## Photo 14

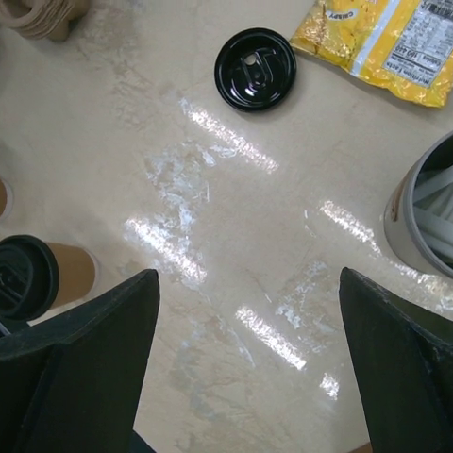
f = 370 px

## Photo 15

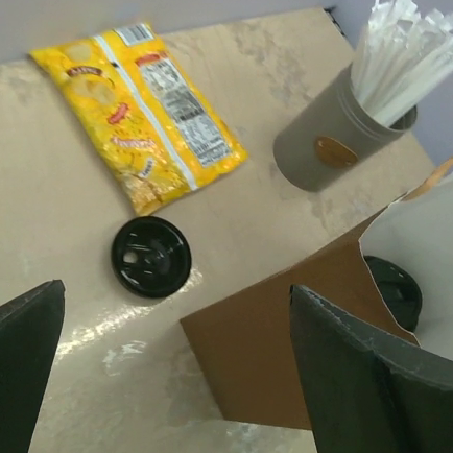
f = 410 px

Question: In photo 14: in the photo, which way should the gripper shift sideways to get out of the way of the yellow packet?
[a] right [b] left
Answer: [b] left

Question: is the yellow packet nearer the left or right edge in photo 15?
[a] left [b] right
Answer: [a] left

